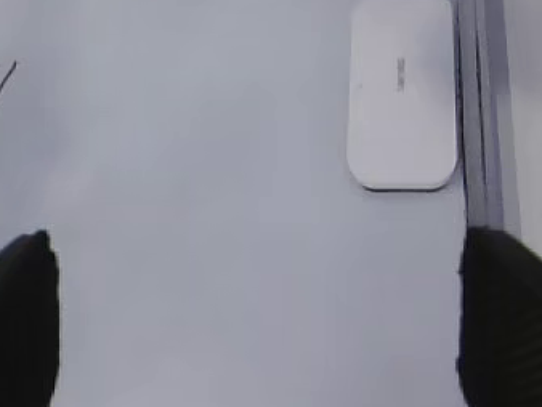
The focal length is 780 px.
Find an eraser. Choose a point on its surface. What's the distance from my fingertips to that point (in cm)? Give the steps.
Where the fingertips would meet: pixel (255, 281), depth ≈ 12.1 cm
Eraser: pixel (403, 93), depth ≈ 46.4 cm
Ahead = object depth − fingertip depth = 46.4 − 12.1 = 34.3 cm
Right of the fingertips ≈ 8.4 cm
Down from the fingertips ≈ -3.9 cm
Distance = √(ahead² + right² + down²) = √(34.3² + 8.4² + (-3.9)²) = 35.5 cm
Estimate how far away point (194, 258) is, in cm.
45.7
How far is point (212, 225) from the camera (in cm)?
46.5
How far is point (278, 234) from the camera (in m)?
0.453
